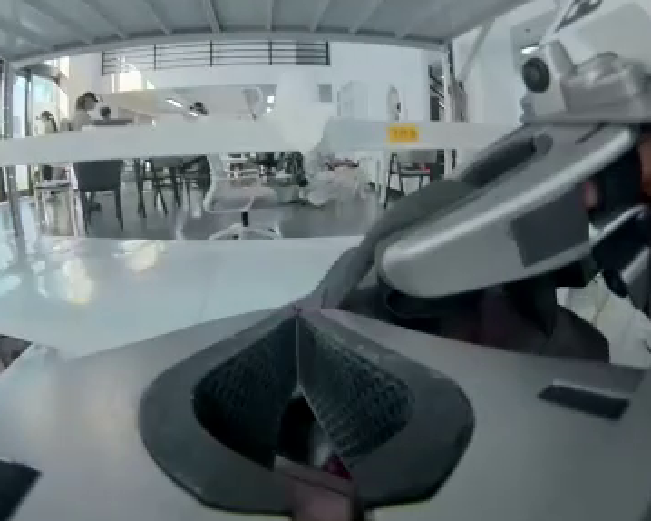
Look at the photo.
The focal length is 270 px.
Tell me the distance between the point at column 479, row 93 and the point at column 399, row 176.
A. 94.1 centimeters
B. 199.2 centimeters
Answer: B
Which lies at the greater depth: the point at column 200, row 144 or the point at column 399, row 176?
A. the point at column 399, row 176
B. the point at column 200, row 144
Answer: A
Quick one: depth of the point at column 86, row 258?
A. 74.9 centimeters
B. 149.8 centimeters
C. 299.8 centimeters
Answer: A
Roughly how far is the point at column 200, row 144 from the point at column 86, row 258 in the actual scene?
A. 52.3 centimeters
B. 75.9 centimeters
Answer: B
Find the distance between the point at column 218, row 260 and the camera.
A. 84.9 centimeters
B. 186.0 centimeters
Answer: A
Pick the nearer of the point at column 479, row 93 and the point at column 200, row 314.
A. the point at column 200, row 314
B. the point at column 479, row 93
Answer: A
